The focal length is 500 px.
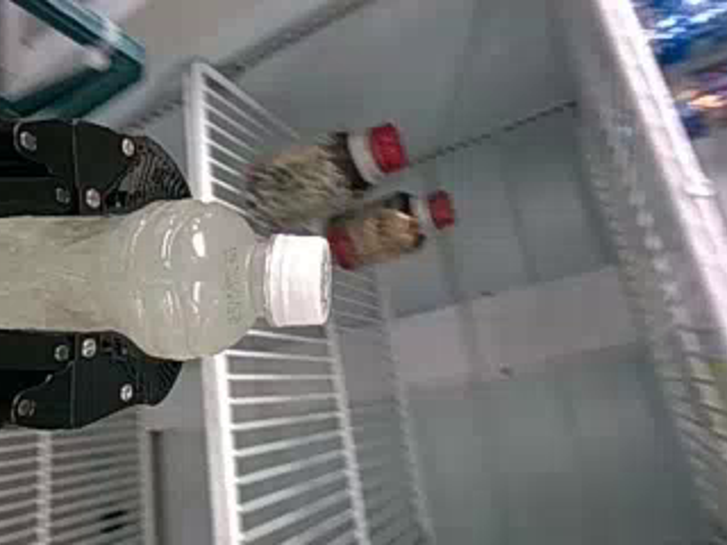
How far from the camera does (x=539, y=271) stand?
58.8 centimetres

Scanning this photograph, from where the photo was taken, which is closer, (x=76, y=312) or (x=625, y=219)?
(x=76, y=312)

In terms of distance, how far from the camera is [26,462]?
2.106 feet

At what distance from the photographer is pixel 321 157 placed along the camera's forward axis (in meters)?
0.38

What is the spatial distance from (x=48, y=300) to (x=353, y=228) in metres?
0.38

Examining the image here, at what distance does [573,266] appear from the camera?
0.57 metres

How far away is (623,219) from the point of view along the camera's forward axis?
1.714ft

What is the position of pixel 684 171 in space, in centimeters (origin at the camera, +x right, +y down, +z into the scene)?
(14.4, -4.6, 22.6)

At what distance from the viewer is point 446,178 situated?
2.141ft

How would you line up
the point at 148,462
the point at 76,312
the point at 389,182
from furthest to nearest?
the point at 148,462 > the point at 389,182 > the point at 76,312

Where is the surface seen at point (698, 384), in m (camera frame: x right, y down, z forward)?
(0.229, 0.077, 0.345)

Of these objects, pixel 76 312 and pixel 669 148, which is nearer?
pixel 76 312

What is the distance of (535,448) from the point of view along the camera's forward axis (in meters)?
0.56

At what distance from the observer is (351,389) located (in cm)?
63.2

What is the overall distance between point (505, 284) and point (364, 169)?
0.978 ft

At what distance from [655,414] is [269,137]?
488 mm

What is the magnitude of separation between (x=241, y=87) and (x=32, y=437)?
56.9 cm

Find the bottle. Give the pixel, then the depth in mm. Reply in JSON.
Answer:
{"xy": [196, 280], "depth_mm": 148}
